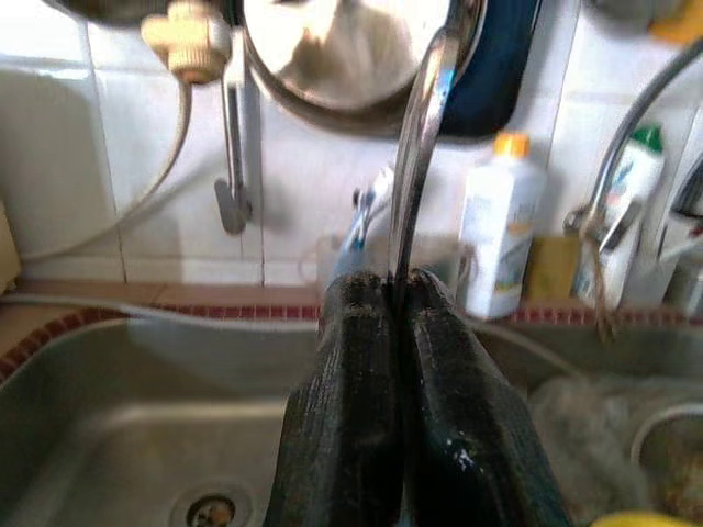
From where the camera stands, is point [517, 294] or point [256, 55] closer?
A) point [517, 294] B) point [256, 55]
B)
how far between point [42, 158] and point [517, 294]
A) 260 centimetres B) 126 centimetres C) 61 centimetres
C)
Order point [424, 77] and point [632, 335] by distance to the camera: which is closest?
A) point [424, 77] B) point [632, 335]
A)
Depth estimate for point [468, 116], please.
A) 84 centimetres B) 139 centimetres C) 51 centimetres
C)
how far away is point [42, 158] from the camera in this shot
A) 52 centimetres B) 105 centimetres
A)
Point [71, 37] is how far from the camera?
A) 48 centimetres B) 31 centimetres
A)
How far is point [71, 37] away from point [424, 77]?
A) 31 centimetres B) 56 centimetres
B)
